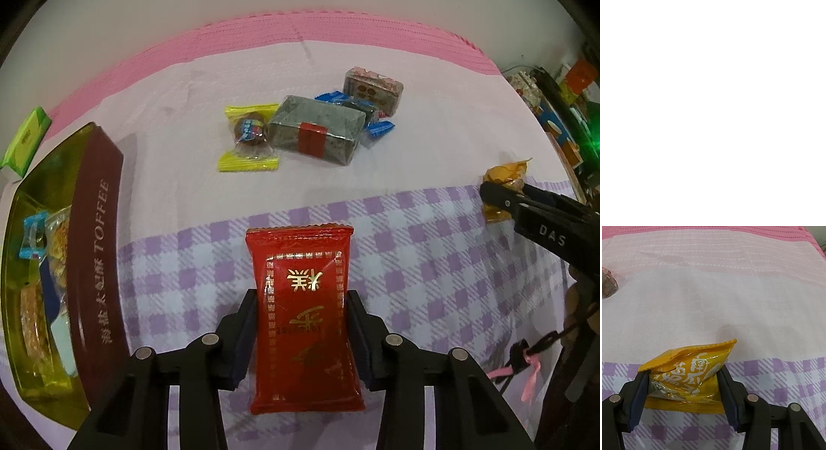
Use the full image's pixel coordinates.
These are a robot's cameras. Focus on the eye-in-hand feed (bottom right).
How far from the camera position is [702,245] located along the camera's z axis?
0.201 metres

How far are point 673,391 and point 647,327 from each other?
2.74 inches

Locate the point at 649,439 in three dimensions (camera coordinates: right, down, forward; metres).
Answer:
(-0.046, 0.082, 0.095)

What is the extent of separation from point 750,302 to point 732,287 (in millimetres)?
26

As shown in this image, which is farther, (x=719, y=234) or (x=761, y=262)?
(x=719, y=234)

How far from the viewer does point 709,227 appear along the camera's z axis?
233 mm

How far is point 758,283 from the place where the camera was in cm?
17.9

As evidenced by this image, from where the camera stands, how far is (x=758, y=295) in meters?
0.170

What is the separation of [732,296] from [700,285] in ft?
0.123

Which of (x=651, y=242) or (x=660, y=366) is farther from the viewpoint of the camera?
(x=651, y=242)

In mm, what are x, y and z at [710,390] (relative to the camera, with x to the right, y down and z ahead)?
(-1, 37, 103)

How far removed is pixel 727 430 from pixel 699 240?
0.250 meters

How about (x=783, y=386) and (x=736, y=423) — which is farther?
(x=783, y=386)

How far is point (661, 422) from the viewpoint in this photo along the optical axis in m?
0.103

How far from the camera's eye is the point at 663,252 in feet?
0.607

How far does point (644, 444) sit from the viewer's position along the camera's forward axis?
0.092m

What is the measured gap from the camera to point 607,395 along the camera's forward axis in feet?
0.333
